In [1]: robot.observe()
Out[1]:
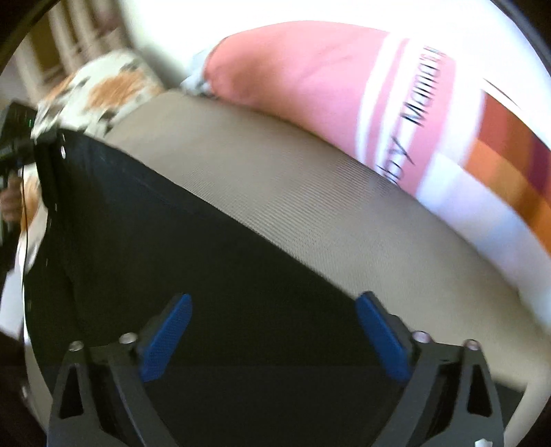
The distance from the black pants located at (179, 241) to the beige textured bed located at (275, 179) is 0.114 meters.
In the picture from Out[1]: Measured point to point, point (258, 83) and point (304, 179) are 0.134 meters apart.
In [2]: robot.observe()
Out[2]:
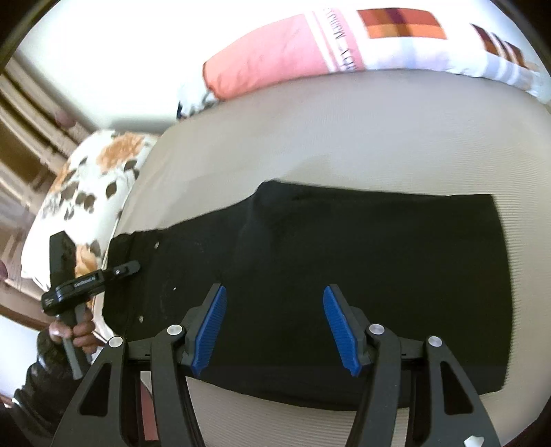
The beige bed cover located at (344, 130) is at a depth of 0.265 meters.
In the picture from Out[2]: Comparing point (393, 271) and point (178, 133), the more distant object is point (178, 133).
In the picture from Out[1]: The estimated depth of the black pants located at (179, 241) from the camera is 0.182 meters.
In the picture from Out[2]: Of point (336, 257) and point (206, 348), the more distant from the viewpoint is point (336, 257).
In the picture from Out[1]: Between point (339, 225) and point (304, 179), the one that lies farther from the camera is point (304, 179).
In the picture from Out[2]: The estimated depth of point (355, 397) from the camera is 0.128 meters.
